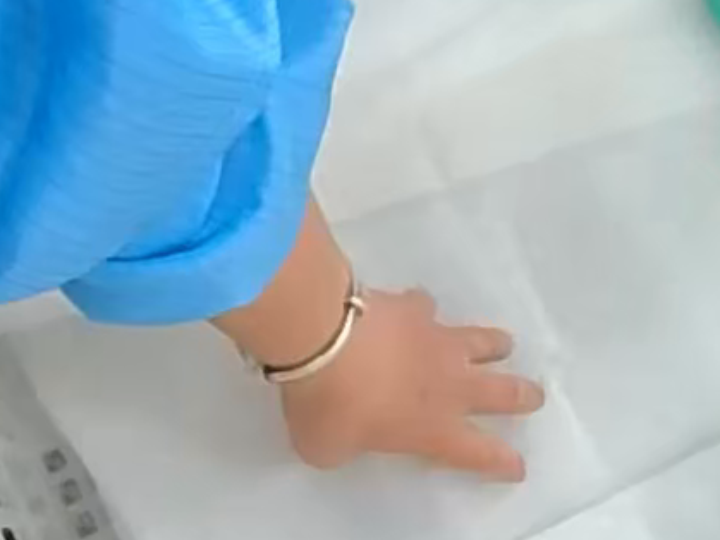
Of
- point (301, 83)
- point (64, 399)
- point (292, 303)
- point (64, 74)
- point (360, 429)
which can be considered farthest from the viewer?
point (64, 399)

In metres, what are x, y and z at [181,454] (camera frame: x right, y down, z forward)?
(-0.088, 0.091, 0.583)

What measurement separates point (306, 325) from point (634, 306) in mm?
229

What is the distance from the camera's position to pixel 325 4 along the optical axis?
360mm

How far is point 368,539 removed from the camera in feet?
1.908

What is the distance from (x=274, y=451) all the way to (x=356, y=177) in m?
0.146

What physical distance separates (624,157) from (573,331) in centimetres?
9.5

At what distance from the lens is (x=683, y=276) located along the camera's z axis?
2.021 ft

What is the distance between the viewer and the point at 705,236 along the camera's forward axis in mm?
619

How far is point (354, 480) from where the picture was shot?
0.591 meters

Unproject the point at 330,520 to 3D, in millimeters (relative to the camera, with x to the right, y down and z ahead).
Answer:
(-14, 123, 583)

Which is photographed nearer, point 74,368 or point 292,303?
point 292,303

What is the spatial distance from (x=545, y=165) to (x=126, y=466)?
26.3cm

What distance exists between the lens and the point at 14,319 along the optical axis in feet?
1.931

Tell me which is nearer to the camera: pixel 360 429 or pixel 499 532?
pixel 360 429

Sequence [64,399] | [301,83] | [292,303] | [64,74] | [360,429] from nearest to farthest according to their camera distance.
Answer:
[64,74] < [301,83] < [292,303] < [360,429] < [64,399]

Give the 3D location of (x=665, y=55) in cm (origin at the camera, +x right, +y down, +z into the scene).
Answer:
(16.2, -11.4, 63.9)

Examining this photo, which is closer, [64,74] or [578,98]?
[64,74]

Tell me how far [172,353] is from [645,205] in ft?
0.834

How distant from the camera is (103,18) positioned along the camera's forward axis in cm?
24.5

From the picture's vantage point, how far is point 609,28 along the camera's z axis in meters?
0.642

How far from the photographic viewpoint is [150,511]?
1.884 ft

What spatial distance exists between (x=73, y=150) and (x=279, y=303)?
0.189 metres
